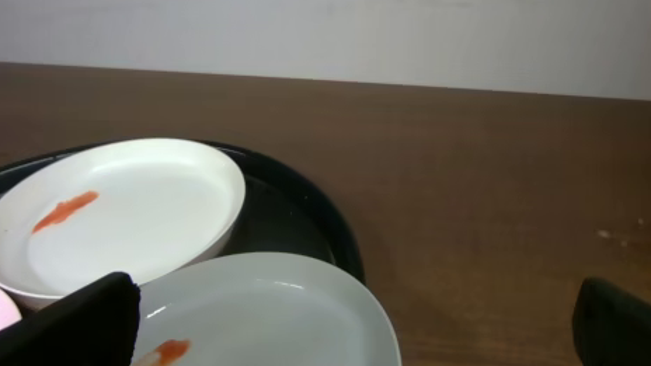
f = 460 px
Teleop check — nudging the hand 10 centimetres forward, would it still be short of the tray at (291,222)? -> Yes.
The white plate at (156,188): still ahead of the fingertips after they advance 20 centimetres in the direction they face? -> Yes.
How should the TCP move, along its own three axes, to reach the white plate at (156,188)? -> Left: 17.6 centimetres / down: 14.0 centimetres / forward: 27.0 centimetres.
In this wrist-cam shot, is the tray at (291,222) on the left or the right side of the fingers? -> Left.
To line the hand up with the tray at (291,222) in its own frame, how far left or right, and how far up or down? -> Left: 5.2 centimetres / down: 14.8 centimetres.
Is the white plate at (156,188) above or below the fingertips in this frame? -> Above.
